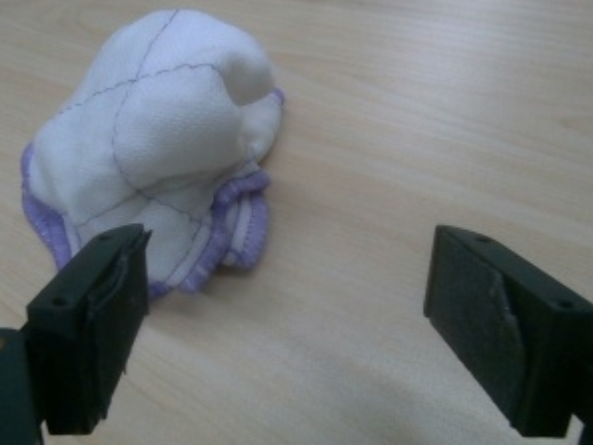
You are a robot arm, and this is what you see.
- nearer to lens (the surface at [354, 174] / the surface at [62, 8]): the surface at [354, 174]
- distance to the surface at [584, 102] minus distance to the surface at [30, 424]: 15 centimeters
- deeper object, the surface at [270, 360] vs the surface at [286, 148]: the surface at [286, 148]
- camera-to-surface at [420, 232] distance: 17 centimeters
